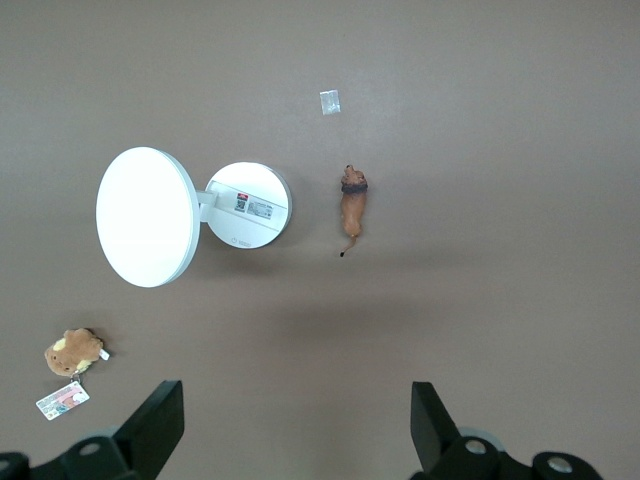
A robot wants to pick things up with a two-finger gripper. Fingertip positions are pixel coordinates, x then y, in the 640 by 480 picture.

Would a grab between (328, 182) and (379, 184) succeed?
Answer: Yes

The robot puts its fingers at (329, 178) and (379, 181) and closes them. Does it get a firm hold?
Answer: Yes

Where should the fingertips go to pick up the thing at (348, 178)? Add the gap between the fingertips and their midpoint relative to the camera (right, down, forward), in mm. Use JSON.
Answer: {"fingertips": [[327, 201], [379, 197]], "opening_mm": 68, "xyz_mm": [40, -59, 508]}

